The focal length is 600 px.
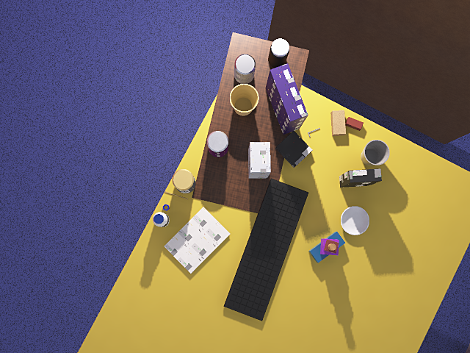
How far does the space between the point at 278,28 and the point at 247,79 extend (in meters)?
0.715

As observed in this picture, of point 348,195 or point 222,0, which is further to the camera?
point 222,0

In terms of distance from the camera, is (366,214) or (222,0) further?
(222,0)

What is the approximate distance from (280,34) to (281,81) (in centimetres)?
90.8

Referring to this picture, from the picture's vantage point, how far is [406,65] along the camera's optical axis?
88.64 inches

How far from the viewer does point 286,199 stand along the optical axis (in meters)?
1.924

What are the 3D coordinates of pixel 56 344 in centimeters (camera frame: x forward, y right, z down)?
(275.7, -81.9, 77.2)

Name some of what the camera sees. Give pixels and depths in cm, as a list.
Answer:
- can (244, 68): 186.1 cm

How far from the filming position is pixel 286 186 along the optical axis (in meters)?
1.932

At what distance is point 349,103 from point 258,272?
128.6cm

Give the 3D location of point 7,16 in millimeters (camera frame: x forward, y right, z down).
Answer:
(2922, -1107, -778)

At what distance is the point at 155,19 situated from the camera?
9.610 ft

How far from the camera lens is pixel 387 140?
1970 millimetres

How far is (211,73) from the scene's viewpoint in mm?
2904

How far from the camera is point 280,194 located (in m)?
1.929

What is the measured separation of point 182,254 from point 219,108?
0.490 m

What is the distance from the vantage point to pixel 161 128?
9.422 feet
